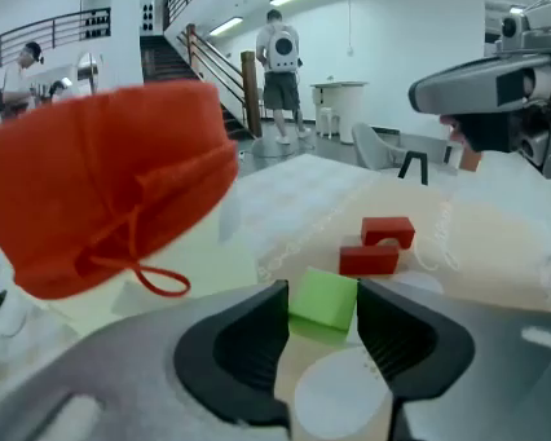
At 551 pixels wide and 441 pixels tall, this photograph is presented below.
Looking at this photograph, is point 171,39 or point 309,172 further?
point 171,39

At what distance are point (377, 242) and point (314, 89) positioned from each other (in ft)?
9.622

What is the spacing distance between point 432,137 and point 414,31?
1567 millimetres

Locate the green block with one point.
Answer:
(325, 300)

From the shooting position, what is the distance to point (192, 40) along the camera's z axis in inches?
116.74

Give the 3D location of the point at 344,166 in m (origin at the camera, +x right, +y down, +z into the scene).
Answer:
(0.171, -0.134, 0.451)

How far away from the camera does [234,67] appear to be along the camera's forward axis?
2531 mm

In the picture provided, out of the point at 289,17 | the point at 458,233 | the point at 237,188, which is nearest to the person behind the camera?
the point at 458,233

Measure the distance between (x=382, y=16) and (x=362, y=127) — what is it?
2.708m

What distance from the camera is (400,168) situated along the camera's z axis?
3.119ft

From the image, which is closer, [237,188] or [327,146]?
[237,188]

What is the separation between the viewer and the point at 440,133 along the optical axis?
1929mm

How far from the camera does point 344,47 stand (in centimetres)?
219.4

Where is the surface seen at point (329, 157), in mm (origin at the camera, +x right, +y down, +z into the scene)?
(559, -672, 1936)

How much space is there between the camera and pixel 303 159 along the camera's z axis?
51.1 cm

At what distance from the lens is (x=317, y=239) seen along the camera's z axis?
25.8 centimetres

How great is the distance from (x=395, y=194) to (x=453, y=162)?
2.561m

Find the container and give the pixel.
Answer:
(96, 184)

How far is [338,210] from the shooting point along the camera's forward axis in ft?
1.001
